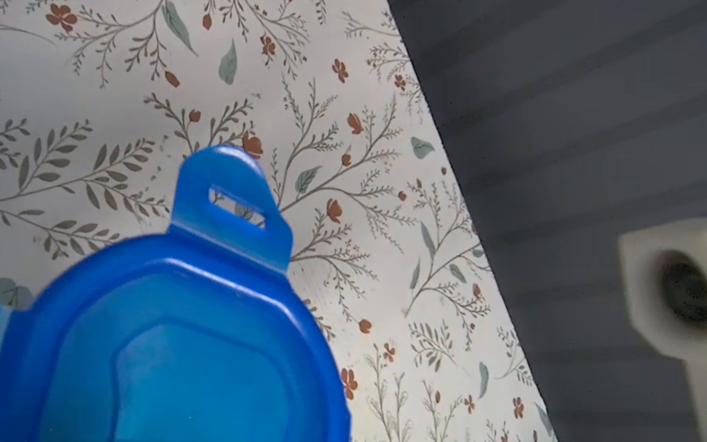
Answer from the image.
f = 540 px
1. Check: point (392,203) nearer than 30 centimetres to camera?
no
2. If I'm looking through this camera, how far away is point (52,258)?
21.5 centimetres
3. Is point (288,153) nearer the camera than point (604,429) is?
yes
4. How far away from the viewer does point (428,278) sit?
42.9 centimetres
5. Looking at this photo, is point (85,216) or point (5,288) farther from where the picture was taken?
point (85,216)
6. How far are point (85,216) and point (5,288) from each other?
4.9 centimetres
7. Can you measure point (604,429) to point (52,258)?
51.3 centimetres
